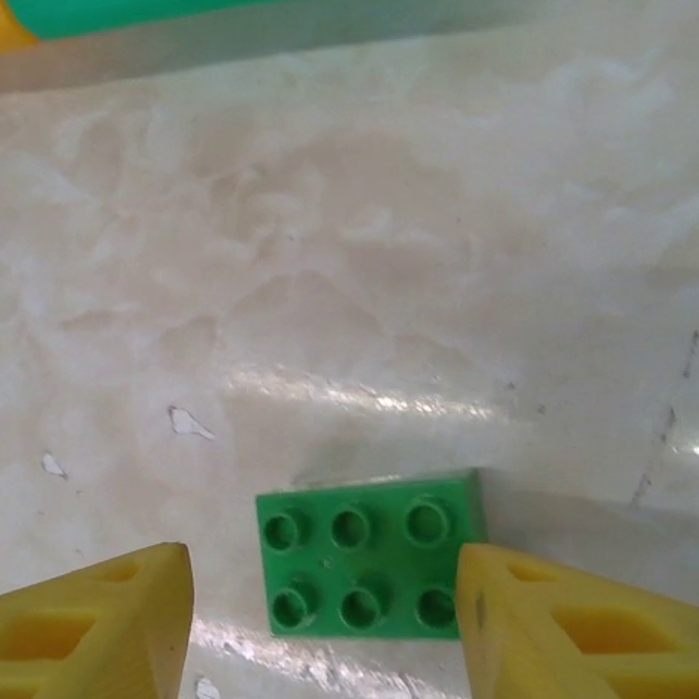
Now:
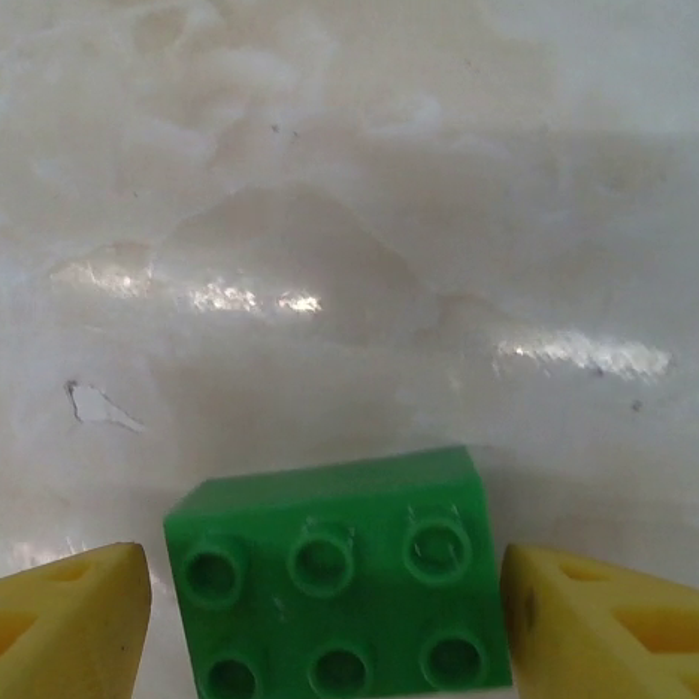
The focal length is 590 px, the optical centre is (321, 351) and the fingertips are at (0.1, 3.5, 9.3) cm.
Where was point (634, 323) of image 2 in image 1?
[534, 348]
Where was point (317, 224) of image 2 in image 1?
[318, 296]
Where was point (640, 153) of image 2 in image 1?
[526, 229]
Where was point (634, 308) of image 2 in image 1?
[532, 338]
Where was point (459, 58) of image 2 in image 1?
[401, 183]
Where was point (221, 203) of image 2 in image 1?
[261, 287]
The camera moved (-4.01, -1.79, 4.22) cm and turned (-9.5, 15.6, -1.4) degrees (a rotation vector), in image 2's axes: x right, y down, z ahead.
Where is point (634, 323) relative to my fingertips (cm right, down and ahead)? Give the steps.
Match in image 1: (534, 348)
Lens distortion: small
With the camera's turn undone = (534, 348) rotated by (9.5, -15.6, 1.4) degrees = (367, 255)
Shift in x = 367 - 634 = -267 px
Pixels from centre = 367 - 321 = 46 px
Depth = (focal length * move right - pixels from centre * move ahead) / shift = (590 * (-4.01) - 46 * 4.22) / (-267) = (-2365.9 - 194.12) / (-267) = -2560.02 / (-267) = 9.6 cm
Right of the camera = (x - centre x) * depth / focal length = (634 - 321) * 9.6 / 590 = 5.1 cm
Down from the camera = (y - centre y) * depth / focal length = (323 - 351) * 9.6 / 590 = -0.5 cm
Offset = (right, down, depth) - fingertips = (5.1, -0.5, 9.6) - (0.1, 3.5, 9.3) = (5.0, -4.0, 0.3) cm
If I closed now, would that point be between the fingertips? no
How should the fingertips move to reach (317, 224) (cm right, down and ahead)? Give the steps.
Match in image 1: (318, 296)
Lens distortion: small
With the camera's turn undone = (318, 296) rotated by (9.5, -15.6, 1.4) degrees = (153, 188)
Shift in x = 153 - 317 = -164 px
Pixels from centre = 153 - 321 = -168 px
Depth = (focal length * move right - pixels from centre * move ahead) / shift = (590 * (-4.01) - (-168) * 4.22) / (-164) = (-2365.9 - (-708.96)) / (-164) = -1656.94 / (-164) = 10.1 cm
Right of the camera = (x - centre x) * depth / focal length = (317 - 321) * 10.1 / 590 = -0.1 cm
Down from the camera = (y - centre y) * depth / focal length = (224 - 351) * 10.1 / 590 = -2.2 cm
Offset = (right, down, depth) - fingertips = (-0.1, -2.2, 10.1) - (0.1, 3.5, 9.3) = (-0.2, -5.7, 0.8) cm
If I closed now, would that point be between the fingertips? no
